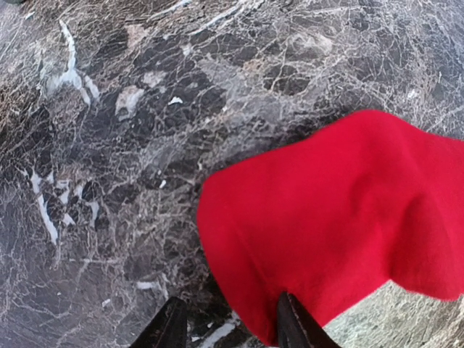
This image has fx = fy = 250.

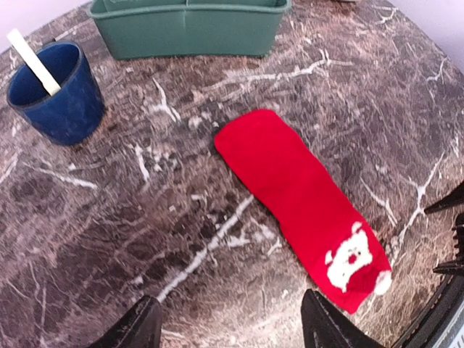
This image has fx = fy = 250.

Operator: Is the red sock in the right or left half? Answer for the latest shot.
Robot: Right
